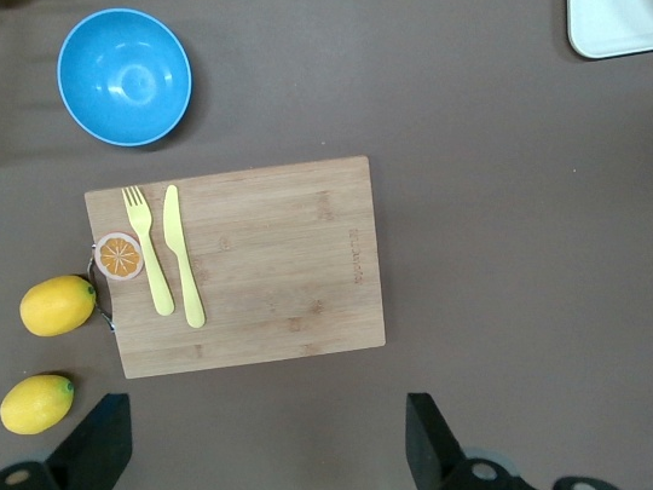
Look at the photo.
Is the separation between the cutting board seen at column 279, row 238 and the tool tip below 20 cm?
no
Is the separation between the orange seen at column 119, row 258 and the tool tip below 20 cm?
no
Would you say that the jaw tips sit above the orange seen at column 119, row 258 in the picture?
no
